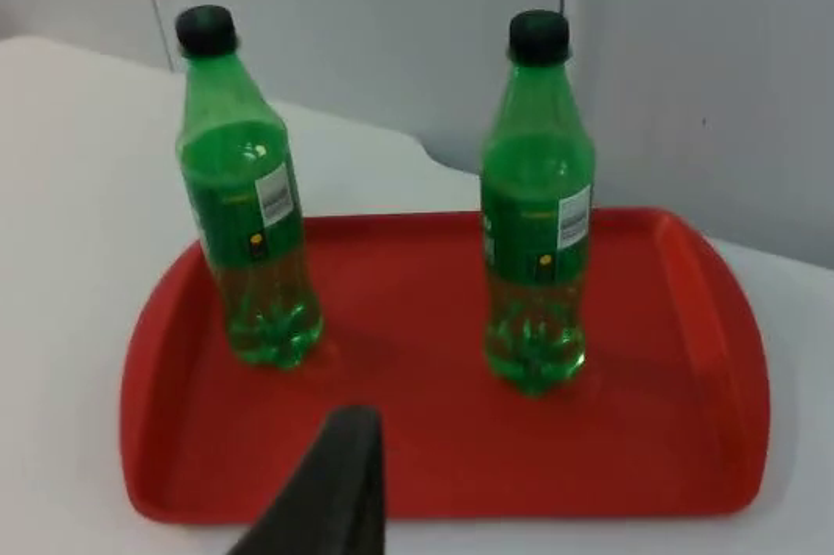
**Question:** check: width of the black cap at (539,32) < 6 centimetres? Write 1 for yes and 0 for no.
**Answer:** 1

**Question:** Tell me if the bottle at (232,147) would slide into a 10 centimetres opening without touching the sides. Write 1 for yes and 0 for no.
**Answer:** 1

